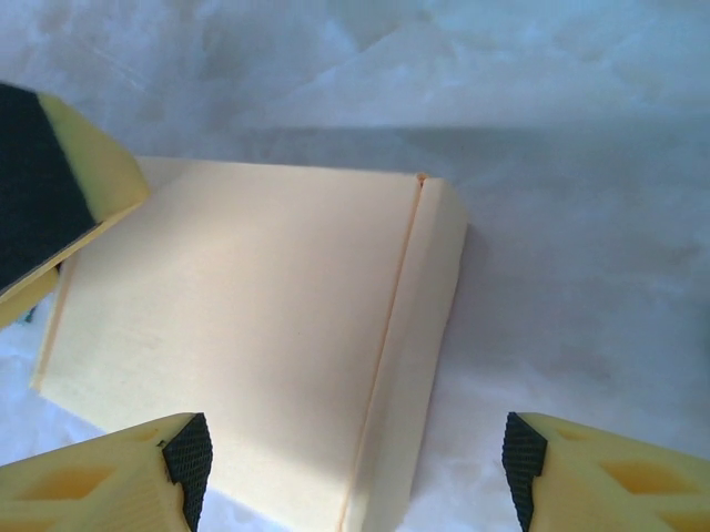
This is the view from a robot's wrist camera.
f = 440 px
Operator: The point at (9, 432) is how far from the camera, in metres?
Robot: Roughly 0.240 m from the viewpoint.
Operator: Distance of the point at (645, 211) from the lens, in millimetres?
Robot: 131 mm from the camera.
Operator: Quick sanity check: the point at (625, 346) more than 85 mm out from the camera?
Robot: Yes.
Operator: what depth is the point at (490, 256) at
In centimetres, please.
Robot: It's 14.8 cm away.
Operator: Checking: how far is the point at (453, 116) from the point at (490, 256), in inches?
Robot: Looks like 2.2 in.
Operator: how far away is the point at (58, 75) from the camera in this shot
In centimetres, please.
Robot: The point at (58, 75) sits about 28.6 cm away.
